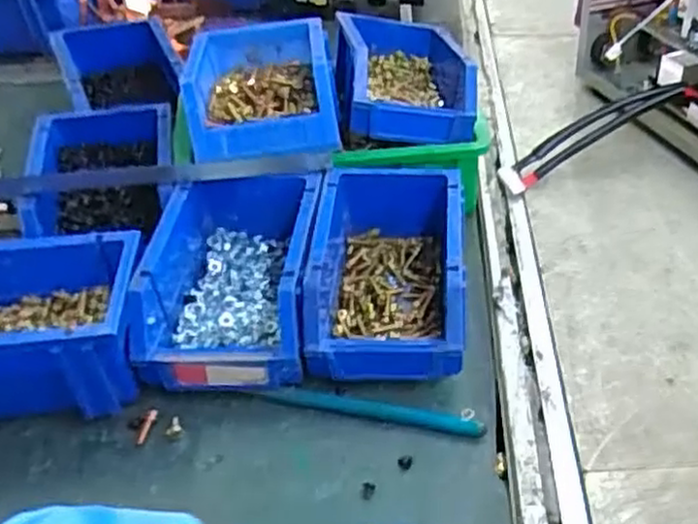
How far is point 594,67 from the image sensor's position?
2.719ft

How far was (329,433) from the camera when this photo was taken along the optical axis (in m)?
0.46

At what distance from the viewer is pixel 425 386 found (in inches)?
18.82

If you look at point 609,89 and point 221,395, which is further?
point 609,89

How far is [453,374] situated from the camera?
47.6cm

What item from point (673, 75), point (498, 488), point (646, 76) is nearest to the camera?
point (498, 488)

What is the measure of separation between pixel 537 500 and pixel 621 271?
0.747 ft

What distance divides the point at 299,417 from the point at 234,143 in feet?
0.70

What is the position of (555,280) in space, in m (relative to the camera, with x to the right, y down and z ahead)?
(0.169, 0.015, 0.577)

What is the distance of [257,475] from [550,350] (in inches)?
8.76

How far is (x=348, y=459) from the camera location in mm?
437

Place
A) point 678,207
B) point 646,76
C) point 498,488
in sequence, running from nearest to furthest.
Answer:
point 498,488, point 678,207, point 646,76

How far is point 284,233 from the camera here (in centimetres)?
58.8

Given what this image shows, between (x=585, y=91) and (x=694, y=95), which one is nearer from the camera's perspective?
(x=694, y=95)

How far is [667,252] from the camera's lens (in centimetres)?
58.4

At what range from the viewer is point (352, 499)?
1.358 feet

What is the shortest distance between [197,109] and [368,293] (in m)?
0.18

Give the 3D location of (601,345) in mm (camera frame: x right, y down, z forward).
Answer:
(185, 62, 508)

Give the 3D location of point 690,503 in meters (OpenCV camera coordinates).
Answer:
(0.206, 0.147, 0.404)

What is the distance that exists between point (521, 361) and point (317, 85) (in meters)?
0.26

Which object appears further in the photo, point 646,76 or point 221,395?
point 646,76

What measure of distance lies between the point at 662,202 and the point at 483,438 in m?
0.34

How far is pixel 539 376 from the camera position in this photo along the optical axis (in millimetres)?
499
